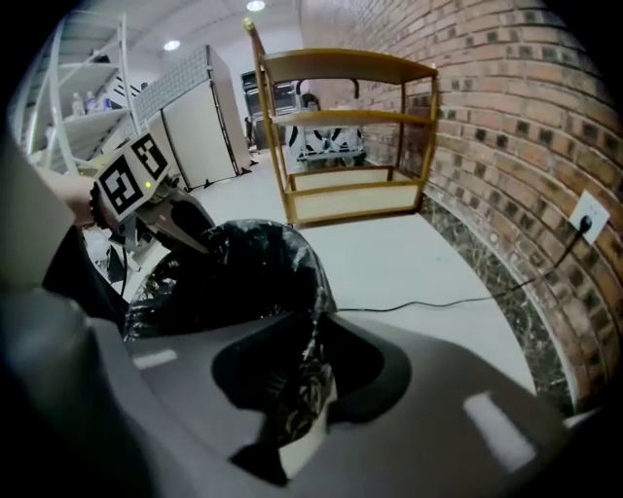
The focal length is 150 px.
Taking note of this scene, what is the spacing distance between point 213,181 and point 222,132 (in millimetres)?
682

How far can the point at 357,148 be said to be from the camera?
1213mm

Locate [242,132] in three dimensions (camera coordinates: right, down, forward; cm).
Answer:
(-111.8, -174.2, 185.0)

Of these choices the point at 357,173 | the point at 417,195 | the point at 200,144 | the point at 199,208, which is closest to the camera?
the point at 199,208

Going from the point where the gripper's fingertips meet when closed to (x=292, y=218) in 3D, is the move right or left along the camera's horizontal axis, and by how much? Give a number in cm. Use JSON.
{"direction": "left", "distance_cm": 8.6}

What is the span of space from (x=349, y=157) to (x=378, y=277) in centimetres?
133.2

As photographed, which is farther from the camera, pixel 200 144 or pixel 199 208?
pixel 200 144

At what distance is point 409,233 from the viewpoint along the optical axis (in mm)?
580

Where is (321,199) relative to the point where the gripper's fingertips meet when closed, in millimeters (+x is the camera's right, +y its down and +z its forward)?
(39, -231, 479)

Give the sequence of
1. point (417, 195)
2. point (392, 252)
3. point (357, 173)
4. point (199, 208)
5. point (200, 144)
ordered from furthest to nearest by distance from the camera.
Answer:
point (200, 144)
point (357, 173)
point (417, 195)
point (392, 252)
point (199, 208)

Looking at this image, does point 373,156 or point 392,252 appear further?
point 373,156

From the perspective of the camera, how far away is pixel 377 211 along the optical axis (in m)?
0.645

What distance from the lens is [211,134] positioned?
1333 millimetres

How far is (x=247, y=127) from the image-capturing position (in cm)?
336.5

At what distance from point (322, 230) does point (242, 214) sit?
561mm

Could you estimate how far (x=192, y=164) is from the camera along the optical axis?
1540mm

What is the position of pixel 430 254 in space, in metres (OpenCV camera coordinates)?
(0.454, 0.044, 0.480)

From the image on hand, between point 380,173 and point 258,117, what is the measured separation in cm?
486.5

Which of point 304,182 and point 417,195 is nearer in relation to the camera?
point 417,195

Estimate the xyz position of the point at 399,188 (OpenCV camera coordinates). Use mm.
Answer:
(381, -245, 576)

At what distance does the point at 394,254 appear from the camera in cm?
50.6

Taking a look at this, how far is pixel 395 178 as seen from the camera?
0.770 meters

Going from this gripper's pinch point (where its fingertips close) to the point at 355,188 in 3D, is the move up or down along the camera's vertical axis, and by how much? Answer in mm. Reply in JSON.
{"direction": "up", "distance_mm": 278}

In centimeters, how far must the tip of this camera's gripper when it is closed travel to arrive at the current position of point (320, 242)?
49.5

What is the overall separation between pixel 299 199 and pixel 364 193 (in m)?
0.275

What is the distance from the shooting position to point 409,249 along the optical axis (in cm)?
51.4

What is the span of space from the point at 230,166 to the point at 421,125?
202.3 cm
